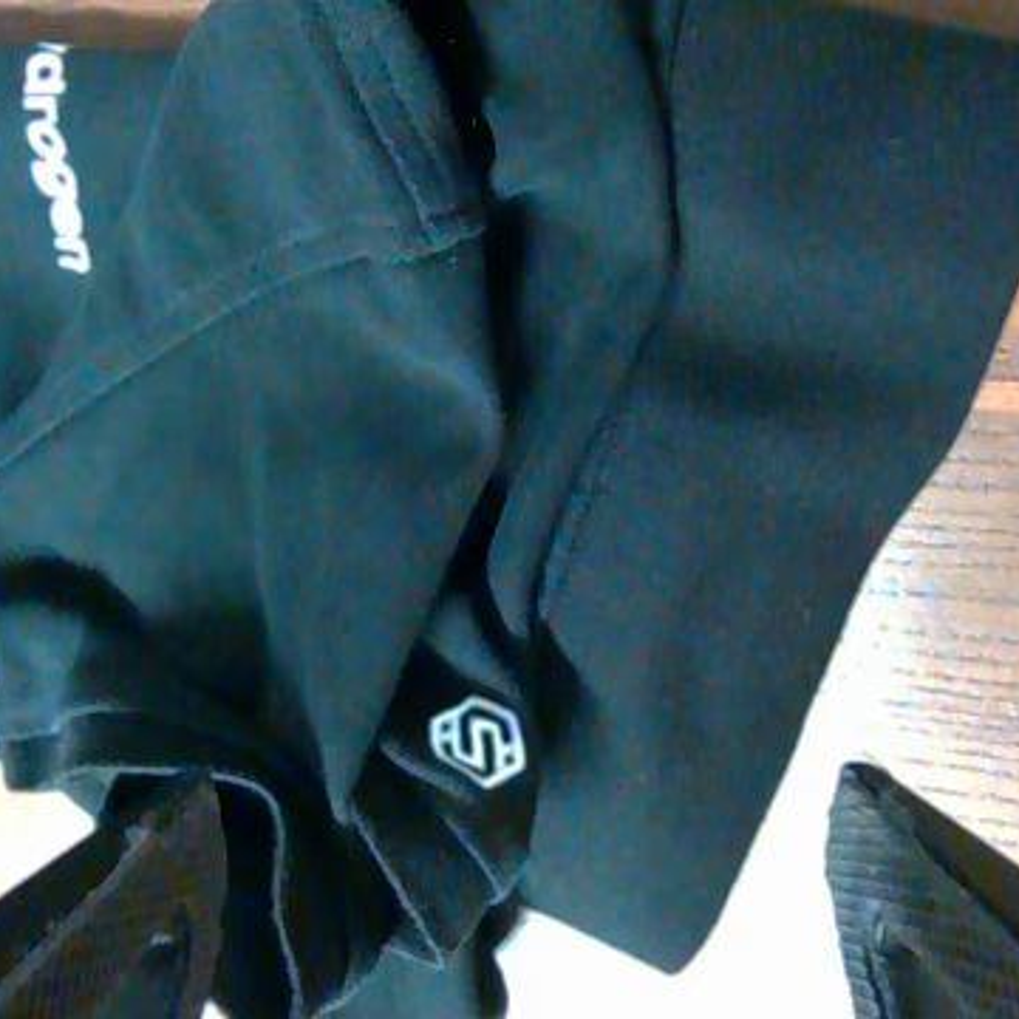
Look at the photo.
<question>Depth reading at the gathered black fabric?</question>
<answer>Roughly 185 millimeters.</answer>
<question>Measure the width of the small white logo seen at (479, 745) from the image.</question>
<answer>16 millimeters or so.</answer>
